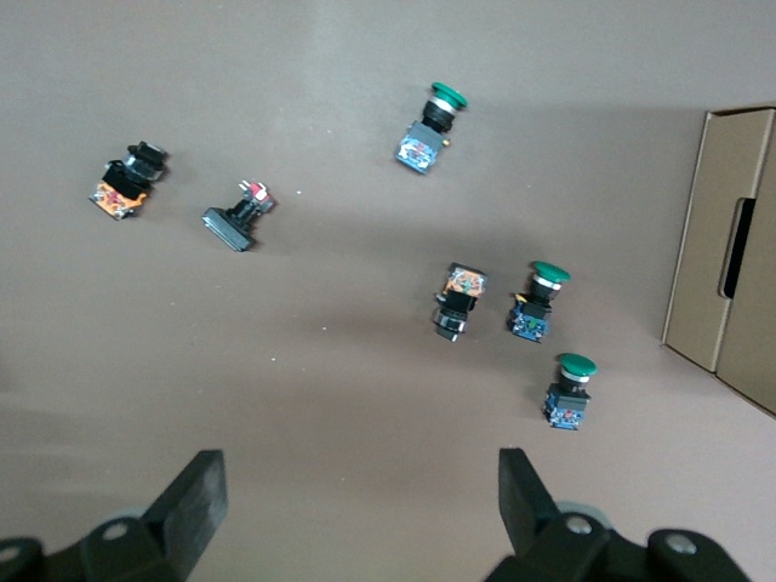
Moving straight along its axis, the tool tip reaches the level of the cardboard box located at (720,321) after 10 inches.
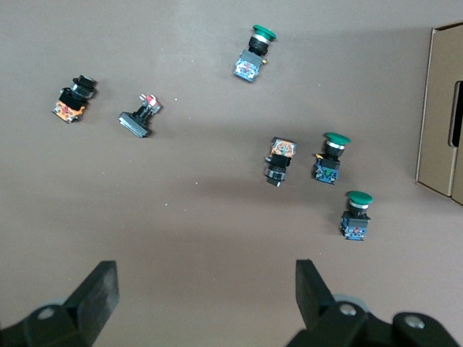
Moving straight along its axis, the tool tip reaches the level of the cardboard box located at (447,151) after 11 inches.
